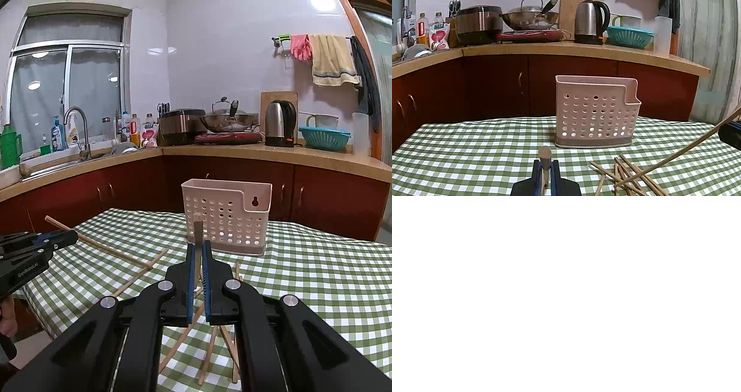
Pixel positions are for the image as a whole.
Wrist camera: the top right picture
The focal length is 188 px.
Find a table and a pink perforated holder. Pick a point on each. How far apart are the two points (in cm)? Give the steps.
Table: pixel (440, 155), depth ~ 36.6 cm
Pink perforated holder: pixel (596, 112), depth ~ 36.5 cm
Gap in the image plane ~ 35.1 cm
Depth gap = 36.6 - 36.5 = 0.1 cm
Total distance = sqrt(gap in the image plane**2 + depth gap**2) = sqrt(35.1**2 + 0.1**2) = 35.1 cm
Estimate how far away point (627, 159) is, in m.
0.35
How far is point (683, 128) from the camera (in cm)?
47.2
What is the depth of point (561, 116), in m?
0.38
